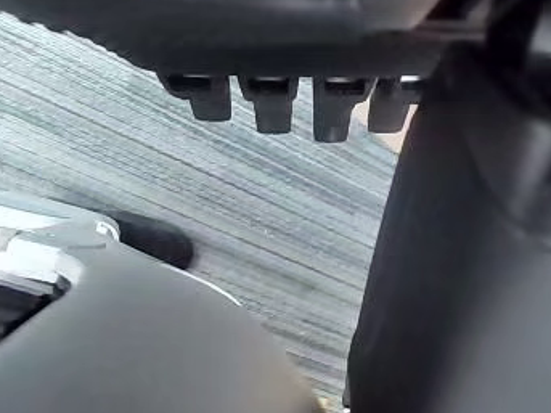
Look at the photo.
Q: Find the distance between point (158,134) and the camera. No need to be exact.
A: 24in.
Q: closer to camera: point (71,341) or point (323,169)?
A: Point (71,341).
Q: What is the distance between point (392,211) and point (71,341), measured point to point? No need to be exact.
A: 2in.
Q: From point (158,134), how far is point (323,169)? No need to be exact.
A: 9in.
